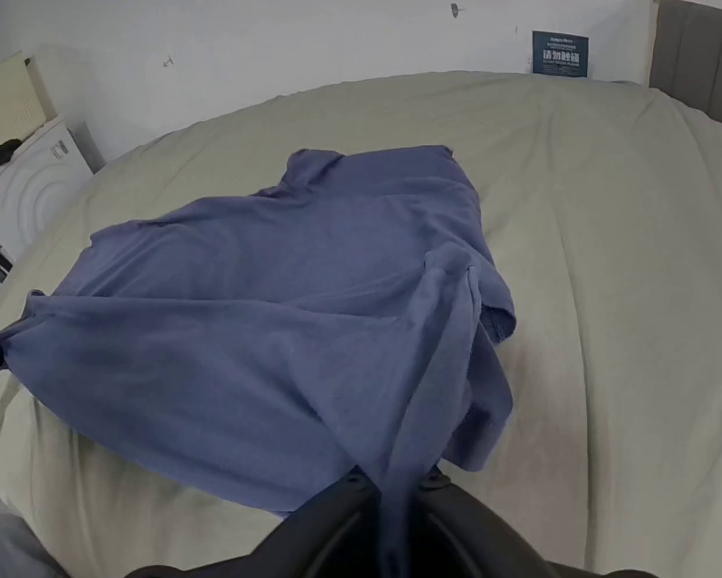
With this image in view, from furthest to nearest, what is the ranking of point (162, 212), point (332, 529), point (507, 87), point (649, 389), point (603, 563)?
1. point (507, 87)
2. point (162, 212)
3. point (649, 389)
4. point (603, 563)
5. point (332, 529)

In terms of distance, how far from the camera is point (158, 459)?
16.3 centimetres

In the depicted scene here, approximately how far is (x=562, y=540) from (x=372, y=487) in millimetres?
127

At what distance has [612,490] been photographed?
12.2 cm

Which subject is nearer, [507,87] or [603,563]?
[603,563]

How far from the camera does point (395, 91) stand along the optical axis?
2.124 feet

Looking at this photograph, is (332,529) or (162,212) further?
(162,212)

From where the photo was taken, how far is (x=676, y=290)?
186mm

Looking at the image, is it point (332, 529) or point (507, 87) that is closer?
point (332, 529)

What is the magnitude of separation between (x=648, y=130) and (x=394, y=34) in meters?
0.75

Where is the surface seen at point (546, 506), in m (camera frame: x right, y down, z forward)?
(0.096, 0.114, 0.130)

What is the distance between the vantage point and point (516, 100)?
0.49 metres

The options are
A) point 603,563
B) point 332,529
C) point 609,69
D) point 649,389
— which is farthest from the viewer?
point 609,69

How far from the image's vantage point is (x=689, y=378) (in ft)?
0.47

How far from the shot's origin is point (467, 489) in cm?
14.9

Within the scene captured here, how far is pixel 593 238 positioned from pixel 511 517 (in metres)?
0.24

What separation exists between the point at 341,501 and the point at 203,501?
16.2 centimetres

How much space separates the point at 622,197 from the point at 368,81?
74.2 cm

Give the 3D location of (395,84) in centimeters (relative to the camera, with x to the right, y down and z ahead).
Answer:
(7.0, -49.2, 70.0)

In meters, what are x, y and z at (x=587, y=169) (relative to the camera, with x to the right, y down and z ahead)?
(0.256, -0.147, 0.309)

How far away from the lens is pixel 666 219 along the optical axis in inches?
9.20

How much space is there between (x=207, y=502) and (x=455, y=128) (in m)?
0.51

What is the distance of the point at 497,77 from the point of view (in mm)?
643
